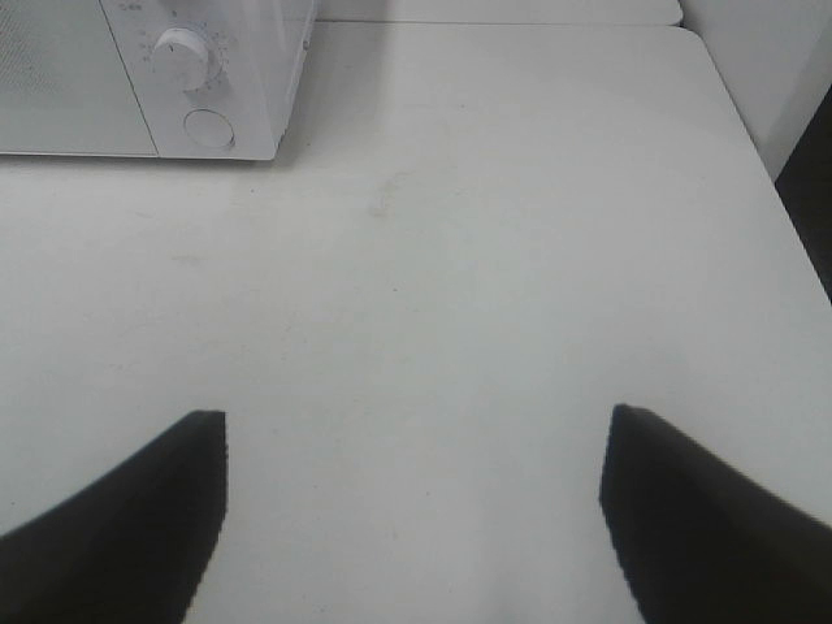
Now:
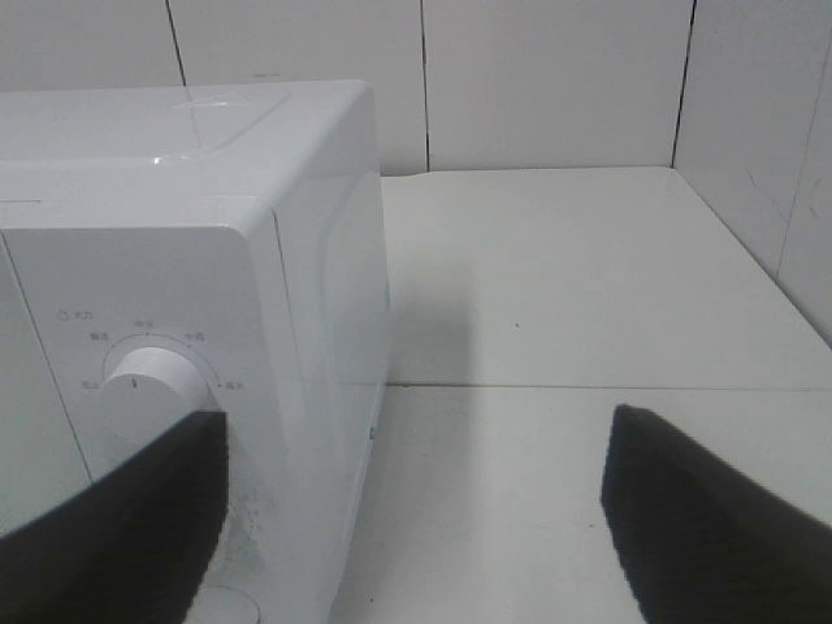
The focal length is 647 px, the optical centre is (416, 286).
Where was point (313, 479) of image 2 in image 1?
[261, 38]
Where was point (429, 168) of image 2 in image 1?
out of view
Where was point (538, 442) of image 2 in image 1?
[434, 60]
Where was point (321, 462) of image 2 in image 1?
[266, 31]
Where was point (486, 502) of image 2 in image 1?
[391, 95]
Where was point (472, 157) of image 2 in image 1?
out of view
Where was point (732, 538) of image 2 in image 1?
on the gripper
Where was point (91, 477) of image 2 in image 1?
[108, 20]
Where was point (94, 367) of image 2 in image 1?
out of view
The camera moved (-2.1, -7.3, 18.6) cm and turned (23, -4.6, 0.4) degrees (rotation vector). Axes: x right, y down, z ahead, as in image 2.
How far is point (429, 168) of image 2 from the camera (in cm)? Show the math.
In image 1: out of view, so can't triangulate
Depth ≈ 101.6 cm
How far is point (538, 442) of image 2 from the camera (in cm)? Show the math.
In image 1: (434, 60)
Lens distortion: small
Without the rotation = (434, 60) rotated by (-23, 4.6, -0.4) degrees = (484, 328)
Parallax in y = 328 - 442 = -114 px
Pixels from centre = 328 - 286 = 42 px
Depth = (focal length * move down - pixels from centre * move ahead) / parallax = (647 * (-7.3) - 42 * 18.6) / (-114) = (-4723.1 - 781.2) / (-114) = -5504.3 / (-114) = 48.3 cm
